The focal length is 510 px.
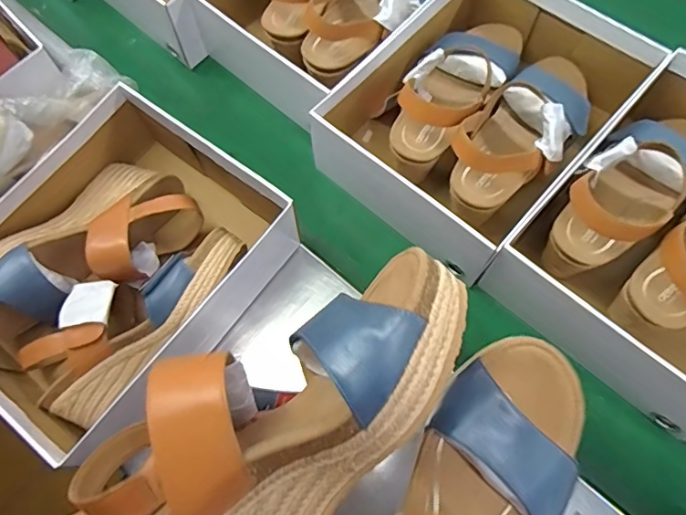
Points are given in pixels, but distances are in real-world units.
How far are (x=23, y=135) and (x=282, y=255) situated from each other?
0.303m

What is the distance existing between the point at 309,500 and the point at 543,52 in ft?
1.916

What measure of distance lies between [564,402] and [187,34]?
59.0cm

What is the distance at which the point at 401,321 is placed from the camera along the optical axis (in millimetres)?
255

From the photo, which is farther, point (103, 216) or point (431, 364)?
point (103, 216)

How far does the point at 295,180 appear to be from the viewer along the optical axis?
0.628 metres

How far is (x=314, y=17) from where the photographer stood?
1.903 feet

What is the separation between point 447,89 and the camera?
0.616m

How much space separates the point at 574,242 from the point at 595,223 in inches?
0.99

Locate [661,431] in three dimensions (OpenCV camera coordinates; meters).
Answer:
(0.299, 0.164, 0.501)

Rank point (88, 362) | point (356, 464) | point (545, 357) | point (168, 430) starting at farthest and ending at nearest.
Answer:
point (88, 362)
point (545, 357)
point (356, 464)
point (168, 430)

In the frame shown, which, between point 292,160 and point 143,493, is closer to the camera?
point 143,493

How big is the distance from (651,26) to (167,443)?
0.826 meters

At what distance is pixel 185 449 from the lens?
246 millimetres

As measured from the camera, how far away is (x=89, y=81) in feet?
1.905

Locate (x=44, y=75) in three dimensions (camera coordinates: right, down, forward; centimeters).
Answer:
(-34.3, -20.9, 56.1)

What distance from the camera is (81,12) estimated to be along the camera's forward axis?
0.738m

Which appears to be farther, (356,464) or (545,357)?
(545,357)

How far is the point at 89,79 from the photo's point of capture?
58.0 centimetres

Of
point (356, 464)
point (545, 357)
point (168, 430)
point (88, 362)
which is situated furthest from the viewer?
point (88, 362)

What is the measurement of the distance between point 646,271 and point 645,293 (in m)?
0.021

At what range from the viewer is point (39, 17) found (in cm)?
73.1

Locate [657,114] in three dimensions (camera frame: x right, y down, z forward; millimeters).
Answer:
(347, -158, 590)
